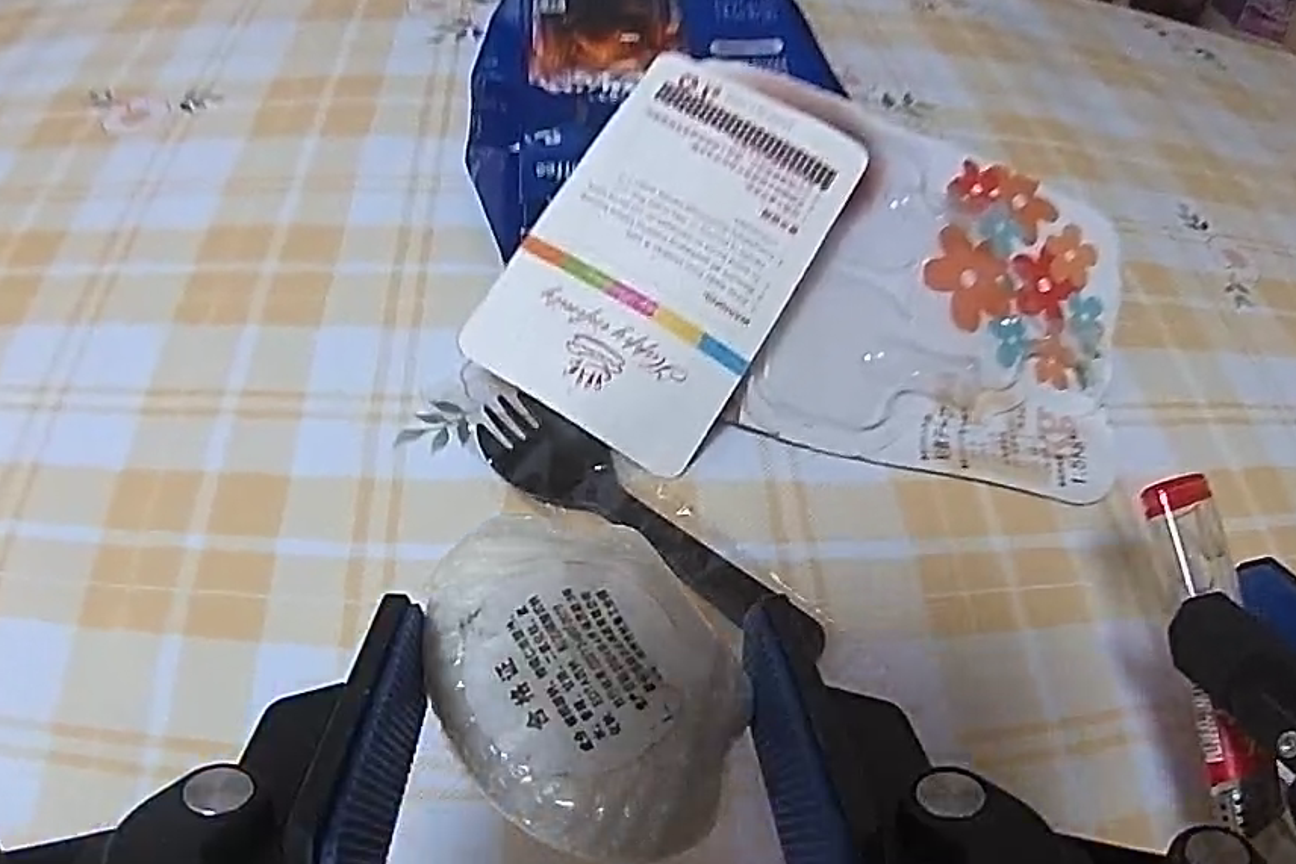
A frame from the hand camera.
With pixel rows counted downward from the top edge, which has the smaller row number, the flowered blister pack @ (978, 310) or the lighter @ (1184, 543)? the flowered blister pack
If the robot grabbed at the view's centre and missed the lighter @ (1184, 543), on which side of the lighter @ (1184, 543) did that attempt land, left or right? left
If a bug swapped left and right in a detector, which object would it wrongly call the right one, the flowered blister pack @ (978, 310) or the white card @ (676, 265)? the white card
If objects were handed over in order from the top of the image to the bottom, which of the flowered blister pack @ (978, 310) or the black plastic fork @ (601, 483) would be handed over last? the black plastic fork
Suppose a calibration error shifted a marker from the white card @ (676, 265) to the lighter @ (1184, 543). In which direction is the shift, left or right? right
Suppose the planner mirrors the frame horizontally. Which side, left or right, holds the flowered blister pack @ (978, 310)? left
